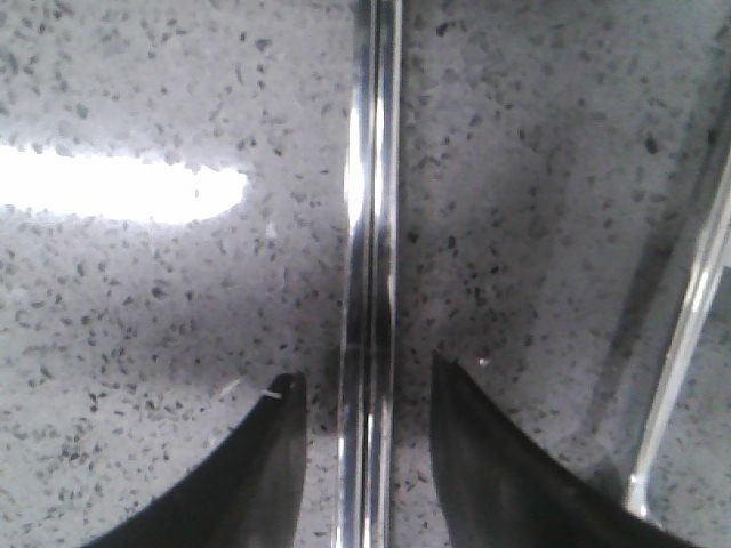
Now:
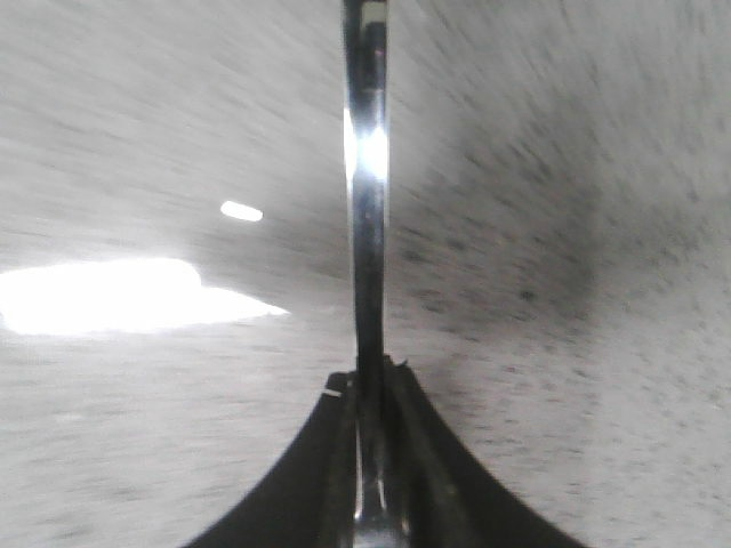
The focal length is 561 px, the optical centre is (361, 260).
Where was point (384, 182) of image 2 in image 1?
moved
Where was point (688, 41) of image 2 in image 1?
out of view
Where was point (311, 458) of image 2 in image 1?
on the gripper
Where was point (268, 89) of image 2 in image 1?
out of view
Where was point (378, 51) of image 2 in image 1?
moved
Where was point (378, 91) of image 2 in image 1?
moved
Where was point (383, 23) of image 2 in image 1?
moved
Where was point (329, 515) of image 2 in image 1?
on the gripper
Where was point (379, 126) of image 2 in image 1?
moved
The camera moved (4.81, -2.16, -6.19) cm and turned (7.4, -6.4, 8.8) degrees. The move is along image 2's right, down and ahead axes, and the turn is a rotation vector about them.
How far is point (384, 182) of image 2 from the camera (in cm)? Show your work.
In image 1: it moved, so can't triangulate
Estimated depth ≈ 9.5 cm
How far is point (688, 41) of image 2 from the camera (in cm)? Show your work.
In image 1: out of view, so can't triangulate
Estimated depth ≈ 16.6 cm
